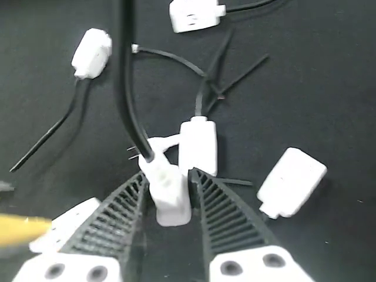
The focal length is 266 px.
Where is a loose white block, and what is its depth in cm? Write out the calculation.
Location: (292, 181)
Opposite edges: (268, 216), (309, 156)
Apparent span = √((309 - 268)² + (216 - 156)²) = 73 px
True span ≈ 5.7 cm
Distance = focal length · true span / apparent span = 266 · 5.7 / 73 = 20.8 cm
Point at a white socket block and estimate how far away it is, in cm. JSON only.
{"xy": [198, 147], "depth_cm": 22.9}
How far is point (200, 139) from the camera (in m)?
0.232
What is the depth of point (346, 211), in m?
0.203
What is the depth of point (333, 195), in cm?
21.0
